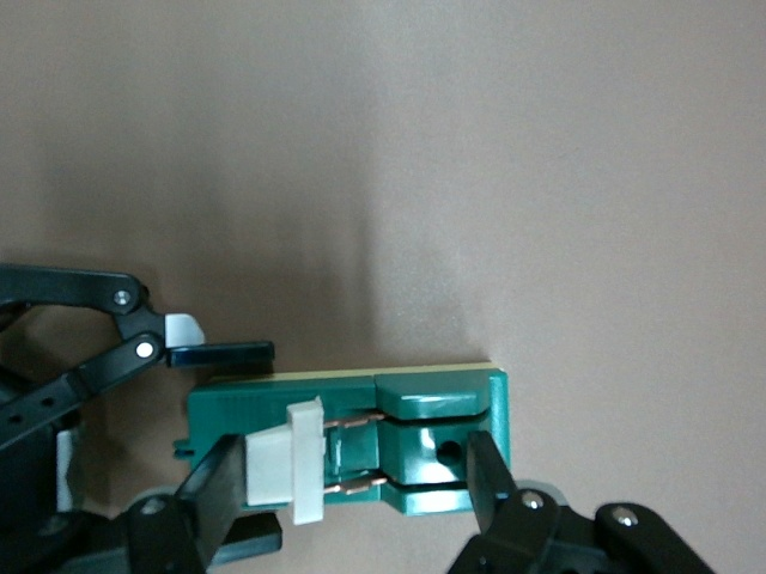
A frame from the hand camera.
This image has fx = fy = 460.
How far is the load switch near (437, 413) laterally from where the fingertips are? Use m. right 0.028 metres
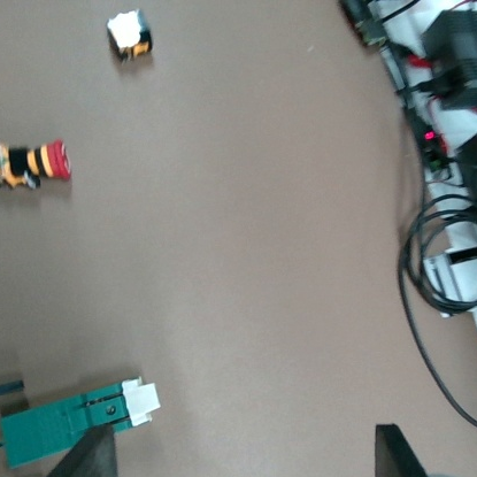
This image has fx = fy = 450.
How far is the load switch near (76, 420) laterally from where the fingertips are? Use m. left 0.162 metres
